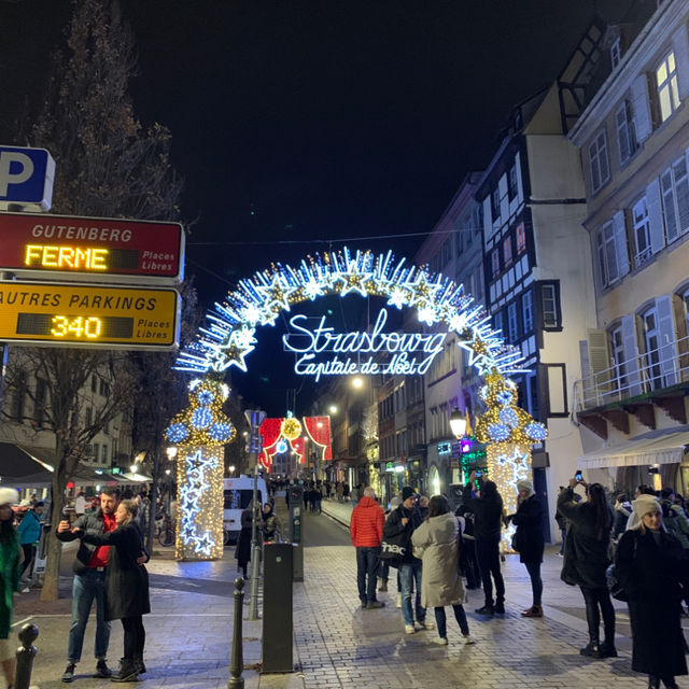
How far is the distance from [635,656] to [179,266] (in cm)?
567

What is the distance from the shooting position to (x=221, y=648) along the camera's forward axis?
825 centimetres

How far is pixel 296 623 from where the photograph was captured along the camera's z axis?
388 inches

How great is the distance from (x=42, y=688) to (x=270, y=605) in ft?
7.41

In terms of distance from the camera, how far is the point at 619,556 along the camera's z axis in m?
6.02

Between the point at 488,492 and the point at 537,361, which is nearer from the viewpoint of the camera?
the point at 488,492

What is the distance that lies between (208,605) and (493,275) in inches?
835

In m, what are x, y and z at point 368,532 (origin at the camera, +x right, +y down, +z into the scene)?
(0.40, 3.08, 11.41)

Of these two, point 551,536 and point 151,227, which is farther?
point 551,536

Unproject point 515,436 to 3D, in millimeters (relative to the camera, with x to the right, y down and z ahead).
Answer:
(4563, 2462, 18594)

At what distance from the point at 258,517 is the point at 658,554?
35.0ft

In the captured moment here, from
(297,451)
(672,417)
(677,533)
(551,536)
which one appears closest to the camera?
(677,533)

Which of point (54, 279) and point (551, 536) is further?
point (551, 536)

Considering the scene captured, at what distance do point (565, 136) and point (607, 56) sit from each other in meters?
3.30

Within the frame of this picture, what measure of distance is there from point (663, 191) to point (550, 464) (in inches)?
373

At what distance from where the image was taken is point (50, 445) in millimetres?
31547

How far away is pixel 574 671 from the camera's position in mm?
6980

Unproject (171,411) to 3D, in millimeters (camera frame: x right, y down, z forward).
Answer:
(-6368, 2480, 25625)

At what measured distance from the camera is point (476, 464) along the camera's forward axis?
95.5 feet

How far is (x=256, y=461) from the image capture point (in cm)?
1217

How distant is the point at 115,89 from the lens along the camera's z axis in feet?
43.3

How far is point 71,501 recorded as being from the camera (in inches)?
1299

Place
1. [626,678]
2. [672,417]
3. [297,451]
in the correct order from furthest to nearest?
[297,451]
[672,417]
[626,678]
